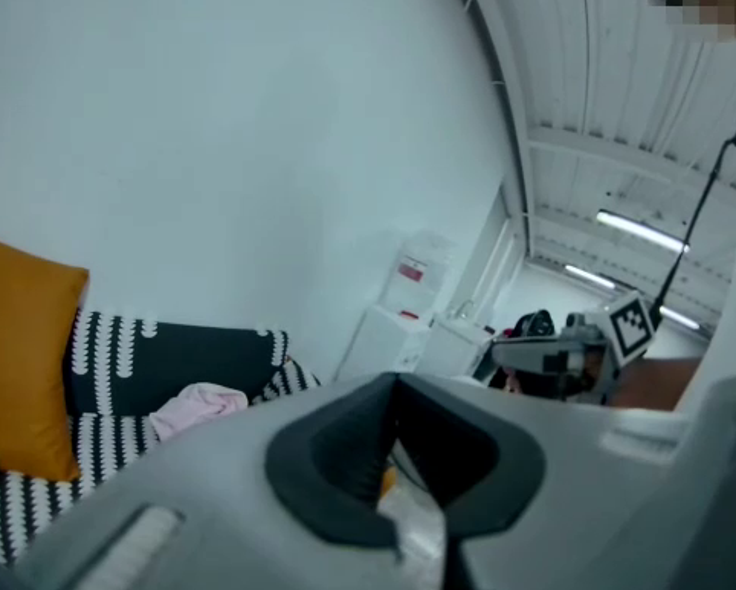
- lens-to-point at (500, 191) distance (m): 2.8
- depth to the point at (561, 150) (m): 1.6
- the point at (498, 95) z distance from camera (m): 1.5
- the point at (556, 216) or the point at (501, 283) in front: point at (556, 216)
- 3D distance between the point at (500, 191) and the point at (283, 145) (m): 3.2
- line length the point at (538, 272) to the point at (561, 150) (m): 4.8
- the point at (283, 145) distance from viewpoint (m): 0.7
